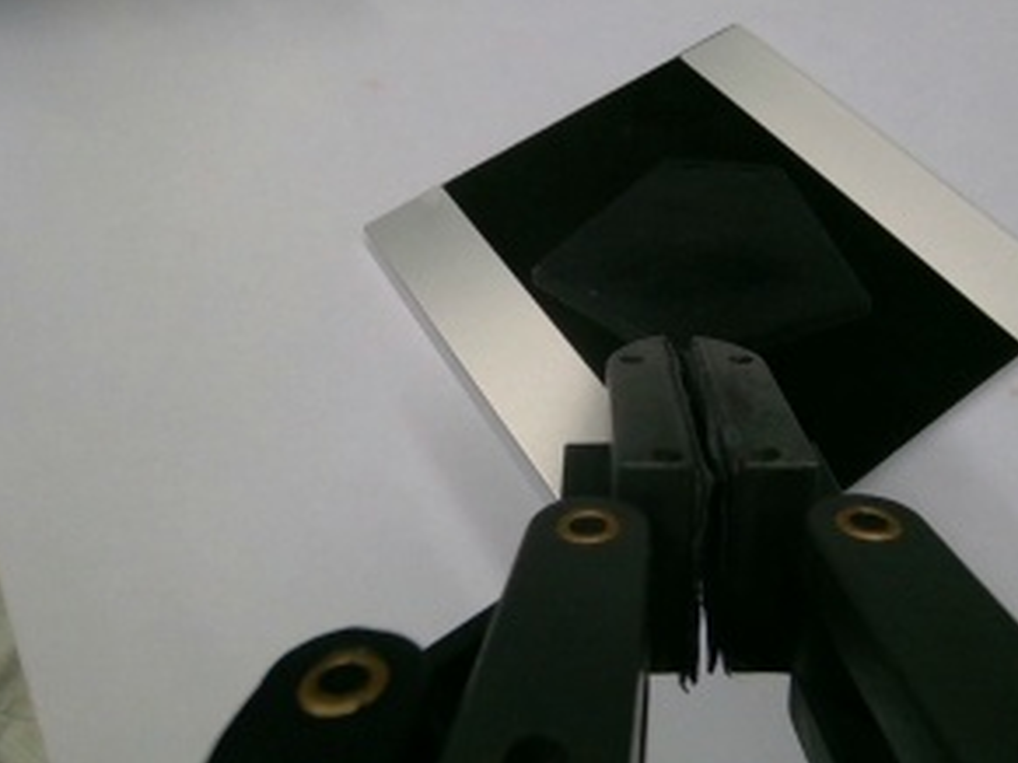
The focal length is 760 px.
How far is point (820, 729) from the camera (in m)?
0.068
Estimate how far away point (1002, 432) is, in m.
0.205
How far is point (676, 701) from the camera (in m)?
0.176
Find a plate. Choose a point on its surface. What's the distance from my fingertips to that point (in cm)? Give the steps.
Where the fingertips would meet: pixel (674, 390), depth ≈ 11.2 cm
Plate: pixel (715, 243), depth ≈ 23.7 cm
Forward = object depth − fingertip depth = 23.7 − 11.2 = 12.5 cm
Right of the fingertips ≈ 2.2 cm
Down from the fingertips ≈ -3.8 cm
Straight-line distance = √(forward² + right² + down²) = √(12.5² + 2.2² + (-3.8)²) = 13.2 cm
